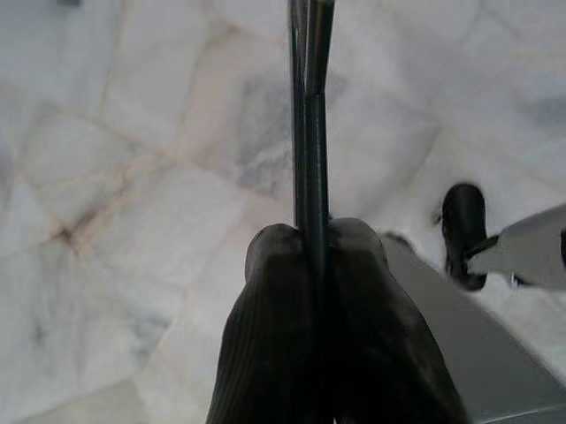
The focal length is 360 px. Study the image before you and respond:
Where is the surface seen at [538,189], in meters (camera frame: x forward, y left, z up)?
(0.618, -0.437, 0.039)

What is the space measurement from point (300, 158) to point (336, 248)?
2.3cm

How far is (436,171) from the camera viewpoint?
623mm

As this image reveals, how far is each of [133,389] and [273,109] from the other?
60.6 cm

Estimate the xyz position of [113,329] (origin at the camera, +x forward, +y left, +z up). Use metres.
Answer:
(0.694, 0.335, -0.228)

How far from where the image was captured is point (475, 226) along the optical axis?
60.3 centimetres

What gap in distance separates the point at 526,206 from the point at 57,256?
867 mm

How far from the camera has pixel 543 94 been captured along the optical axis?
0.598 meters

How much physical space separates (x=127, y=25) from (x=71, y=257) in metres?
0.440

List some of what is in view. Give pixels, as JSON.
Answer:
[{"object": "thin dark hanger", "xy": [308, 105]}]

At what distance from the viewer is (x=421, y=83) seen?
0.605 m

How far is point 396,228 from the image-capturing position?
0.641 metres

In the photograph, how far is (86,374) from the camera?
0.711 m

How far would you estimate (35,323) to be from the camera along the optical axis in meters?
0.705

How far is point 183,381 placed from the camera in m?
0.697
